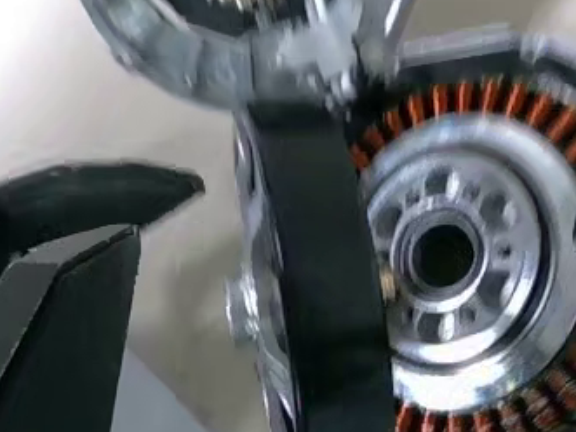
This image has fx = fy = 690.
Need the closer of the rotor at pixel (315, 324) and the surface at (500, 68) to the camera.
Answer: rotor at pixel (315, 324)
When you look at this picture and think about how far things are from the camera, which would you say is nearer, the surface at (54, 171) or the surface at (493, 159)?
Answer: surface at (493, 159)
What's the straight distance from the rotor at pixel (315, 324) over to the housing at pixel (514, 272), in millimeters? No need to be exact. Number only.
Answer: 52
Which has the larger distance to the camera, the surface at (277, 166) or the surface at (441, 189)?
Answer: surface at (441, 189)
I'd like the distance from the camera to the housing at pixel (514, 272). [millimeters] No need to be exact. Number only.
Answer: 140
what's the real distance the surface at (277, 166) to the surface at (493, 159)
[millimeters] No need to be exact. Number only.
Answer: 54
